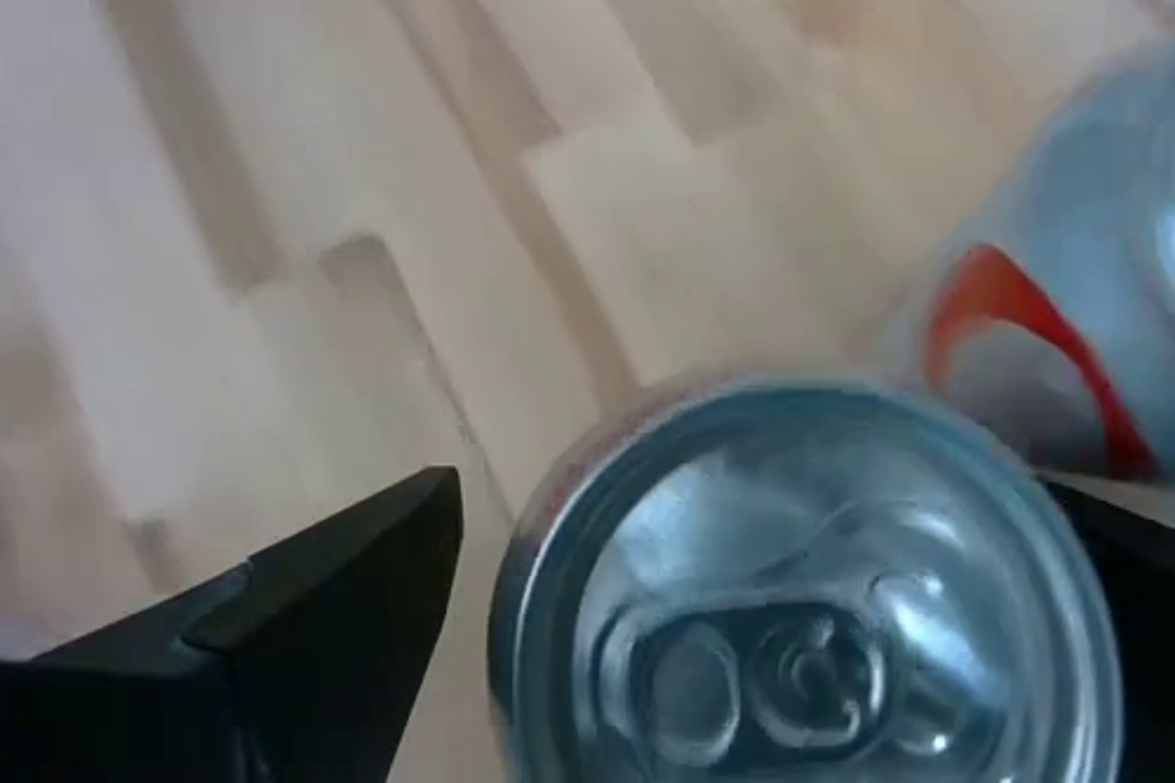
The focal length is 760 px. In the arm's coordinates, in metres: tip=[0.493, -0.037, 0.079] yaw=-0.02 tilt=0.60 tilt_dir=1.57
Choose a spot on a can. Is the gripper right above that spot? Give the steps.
Can: pixel (1152, 323)
Going straight down, the gripper lands at: (730, 499)
Error right in the picture ~ 0.042 m
Error up in the picture ~ 0.015 m
Picture right, in the arm's axes = (cos(yaw), sin(yaw)) = (cos(-0.02), sin(-0.02)) = (1.000, -0.020)
Picture up, in the arm's axes = (-sin(yaw), cos(yaw)) = (0.020, 1.000)
Move = error right * picture right + error up * picture up = 0.042 * (1.000, -0.020) + 0.015 * (0.020, 1.000) = (0.042, 0.014) m
New position = tip + move = (0.493, -0.037) + (0.042, 0.014) = (0.535, -0.023) m
Distance to move = sqrt(0.042**2 + 0.014**2) = 0.044 m
Lined up (within 0.02 m)? 0.044 >= 0.02, so no
